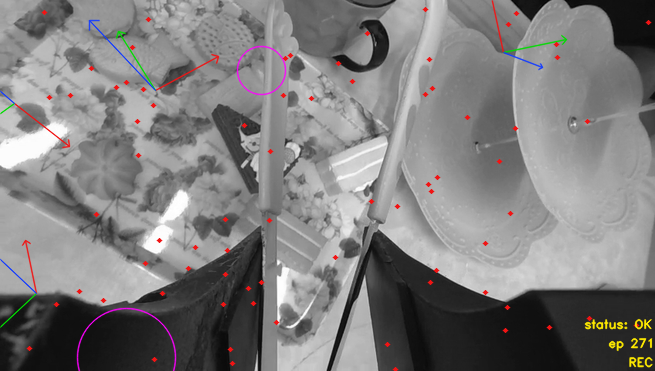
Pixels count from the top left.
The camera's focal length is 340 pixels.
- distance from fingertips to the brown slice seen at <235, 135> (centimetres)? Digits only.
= 12.3
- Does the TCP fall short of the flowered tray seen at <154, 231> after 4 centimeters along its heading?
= Yes
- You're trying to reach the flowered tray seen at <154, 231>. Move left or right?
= left
